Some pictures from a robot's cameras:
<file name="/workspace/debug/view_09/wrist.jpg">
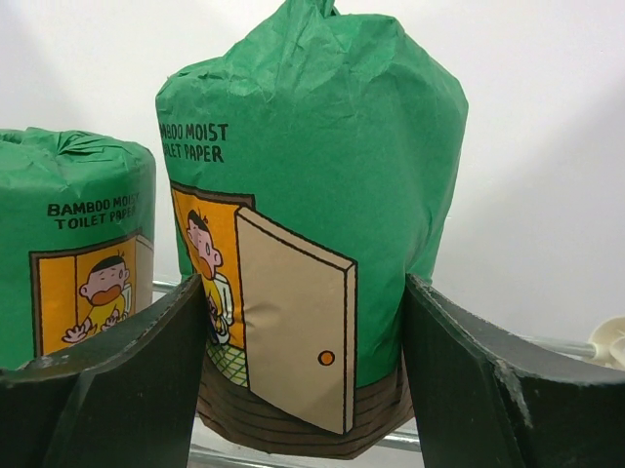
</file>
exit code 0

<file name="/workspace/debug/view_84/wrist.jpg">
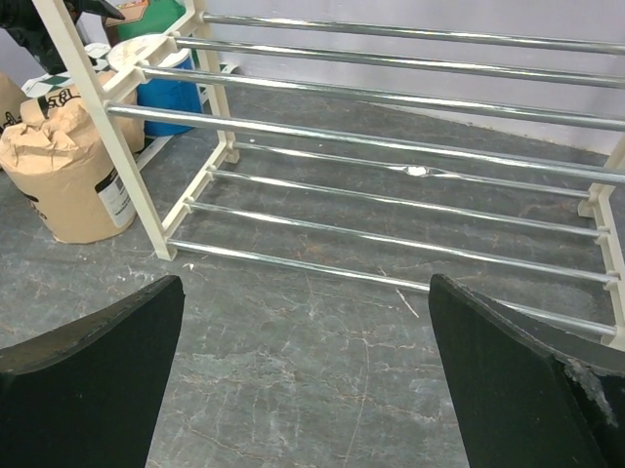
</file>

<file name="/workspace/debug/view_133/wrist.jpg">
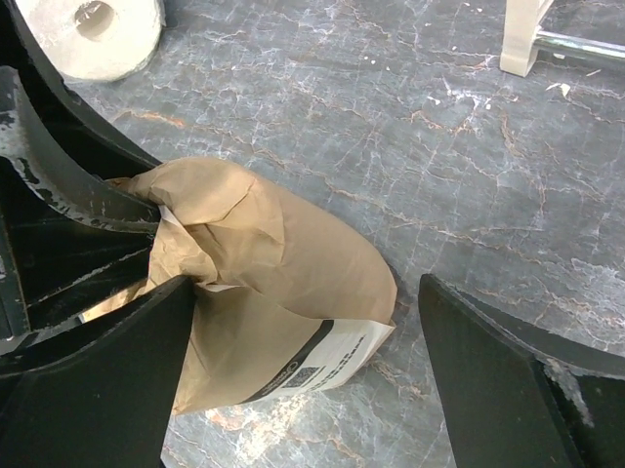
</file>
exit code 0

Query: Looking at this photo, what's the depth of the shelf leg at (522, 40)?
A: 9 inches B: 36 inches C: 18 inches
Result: A
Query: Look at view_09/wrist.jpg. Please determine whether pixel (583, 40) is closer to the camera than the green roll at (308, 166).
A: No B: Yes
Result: A
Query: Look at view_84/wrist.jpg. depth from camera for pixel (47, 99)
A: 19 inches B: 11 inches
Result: A
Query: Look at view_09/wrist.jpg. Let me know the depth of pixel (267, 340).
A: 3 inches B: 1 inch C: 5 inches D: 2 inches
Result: C
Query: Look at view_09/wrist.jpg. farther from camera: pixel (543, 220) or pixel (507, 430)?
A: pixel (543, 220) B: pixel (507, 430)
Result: A
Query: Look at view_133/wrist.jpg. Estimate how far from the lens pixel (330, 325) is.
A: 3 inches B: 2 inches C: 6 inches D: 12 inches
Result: C
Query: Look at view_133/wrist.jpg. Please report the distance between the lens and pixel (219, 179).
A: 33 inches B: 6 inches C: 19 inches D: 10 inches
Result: B
